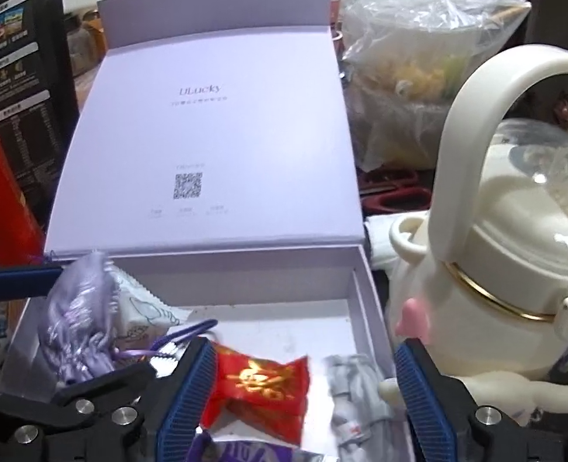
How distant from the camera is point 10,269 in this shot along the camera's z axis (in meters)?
0.145

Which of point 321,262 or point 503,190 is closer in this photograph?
point 503,190

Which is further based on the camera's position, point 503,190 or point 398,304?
point 398,304

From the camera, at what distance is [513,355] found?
0.356ft

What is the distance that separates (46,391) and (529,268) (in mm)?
274

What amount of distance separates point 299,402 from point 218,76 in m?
0.246

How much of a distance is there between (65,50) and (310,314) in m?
0.312

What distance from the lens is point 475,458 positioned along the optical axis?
0.061 m

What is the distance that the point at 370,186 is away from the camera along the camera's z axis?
1.128ft

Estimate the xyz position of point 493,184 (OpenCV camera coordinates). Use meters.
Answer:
(0.067, -0.016, 0.101)

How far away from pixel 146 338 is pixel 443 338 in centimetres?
14.2

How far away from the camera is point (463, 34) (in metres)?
0.250

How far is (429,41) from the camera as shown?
0.259 meters

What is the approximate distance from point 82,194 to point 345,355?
0.711 feet

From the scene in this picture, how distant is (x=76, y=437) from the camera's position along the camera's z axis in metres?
0.070

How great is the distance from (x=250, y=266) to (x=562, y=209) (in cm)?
17.7

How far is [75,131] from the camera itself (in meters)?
0.258

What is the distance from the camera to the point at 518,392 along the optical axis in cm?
10.6

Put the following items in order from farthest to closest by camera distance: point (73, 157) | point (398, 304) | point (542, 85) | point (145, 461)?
point (542, 85) → point (73, 157) → point (398, 304) → point (145, 461)

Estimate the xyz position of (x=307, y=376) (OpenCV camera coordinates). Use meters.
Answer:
(0.012, 0.081, 0.190)

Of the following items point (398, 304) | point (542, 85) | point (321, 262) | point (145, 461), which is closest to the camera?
point (145, 461)

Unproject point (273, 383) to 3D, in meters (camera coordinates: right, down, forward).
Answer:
(-0.006, 0.081, 0.179)

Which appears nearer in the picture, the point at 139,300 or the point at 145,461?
the point at 145,461
